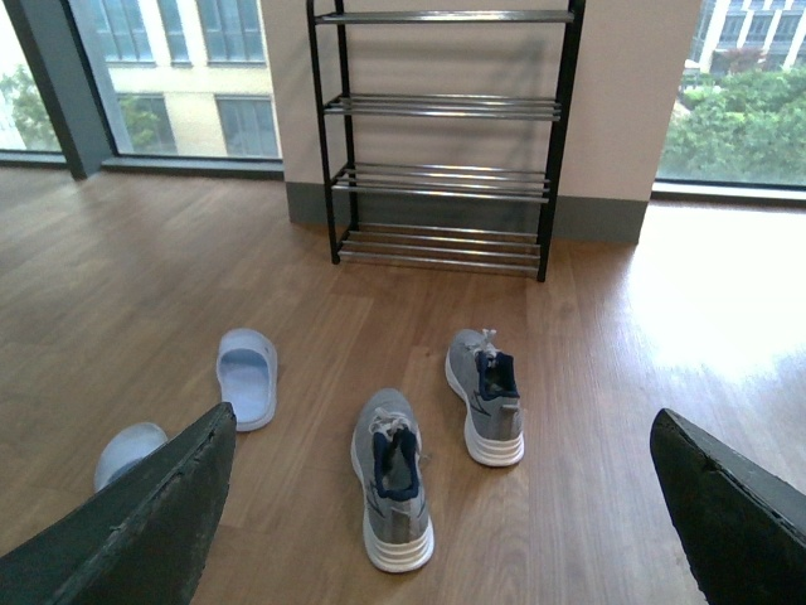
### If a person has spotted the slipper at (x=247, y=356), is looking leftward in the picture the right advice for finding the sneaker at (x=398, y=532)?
no

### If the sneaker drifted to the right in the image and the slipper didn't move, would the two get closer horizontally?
no

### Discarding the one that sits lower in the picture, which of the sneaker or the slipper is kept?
the slipper

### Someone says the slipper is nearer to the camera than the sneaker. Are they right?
no

